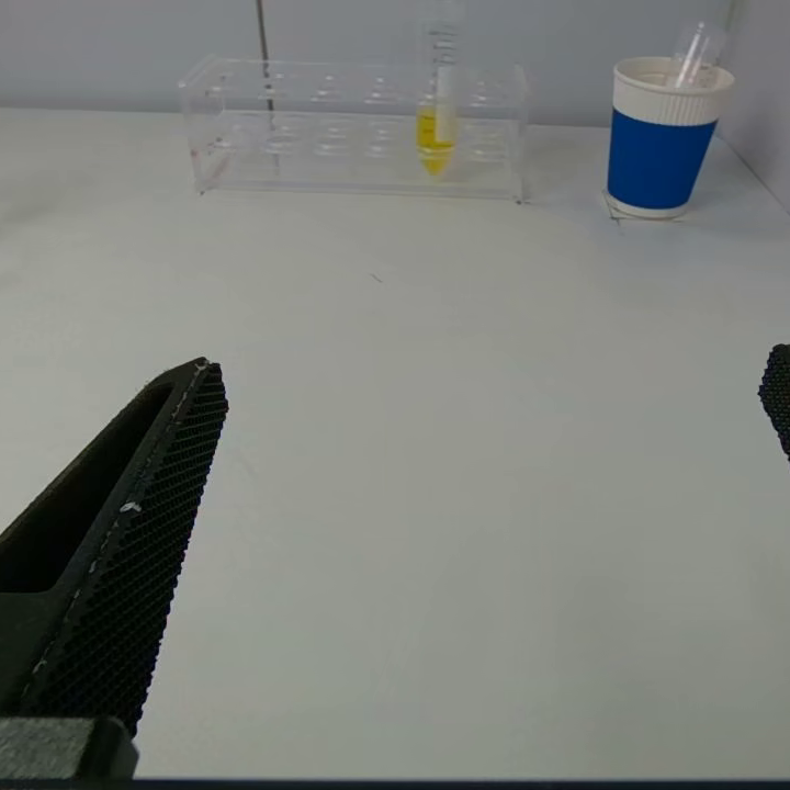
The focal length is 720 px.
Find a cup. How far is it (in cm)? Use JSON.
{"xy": [665, 113], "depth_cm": 45.0}
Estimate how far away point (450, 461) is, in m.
0.31
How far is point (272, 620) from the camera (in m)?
0.24
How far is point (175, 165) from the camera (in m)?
0.55
